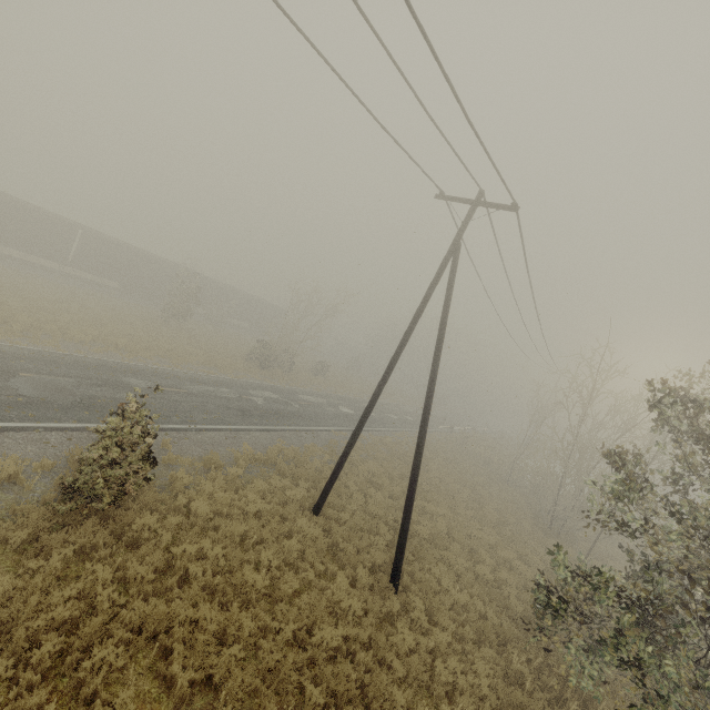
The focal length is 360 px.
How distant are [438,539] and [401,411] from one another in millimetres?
27080

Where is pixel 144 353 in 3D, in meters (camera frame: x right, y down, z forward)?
(-13.13, -0.10, 22.17)

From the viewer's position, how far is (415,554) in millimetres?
12602

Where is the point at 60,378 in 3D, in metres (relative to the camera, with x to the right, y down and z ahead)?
(-11.52, 0.93, 13.89)

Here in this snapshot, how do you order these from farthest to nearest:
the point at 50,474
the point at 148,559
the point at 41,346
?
the point at 41,346 → the point at 50,474 → the point at 148,559

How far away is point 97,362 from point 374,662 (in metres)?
17.2

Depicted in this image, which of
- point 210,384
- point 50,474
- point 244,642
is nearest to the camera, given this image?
point 244,642

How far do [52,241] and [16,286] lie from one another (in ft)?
30.3

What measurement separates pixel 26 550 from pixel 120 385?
947 cm

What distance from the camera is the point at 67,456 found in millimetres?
10219

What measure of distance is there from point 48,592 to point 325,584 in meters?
6.06

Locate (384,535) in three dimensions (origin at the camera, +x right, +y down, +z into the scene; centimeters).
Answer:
(111, 680, 1338)

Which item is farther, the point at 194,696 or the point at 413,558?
the point at 413,558

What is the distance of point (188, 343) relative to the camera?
94.8ft

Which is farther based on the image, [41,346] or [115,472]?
[41,346]

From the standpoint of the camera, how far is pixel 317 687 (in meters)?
6.65

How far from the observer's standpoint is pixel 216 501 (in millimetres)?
10953

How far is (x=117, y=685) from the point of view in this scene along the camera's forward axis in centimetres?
578

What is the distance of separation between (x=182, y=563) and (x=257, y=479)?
4903mm

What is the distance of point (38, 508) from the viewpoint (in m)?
8.00

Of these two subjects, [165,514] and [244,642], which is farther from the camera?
[165,514]

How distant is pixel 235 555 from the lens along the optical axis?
8867mm
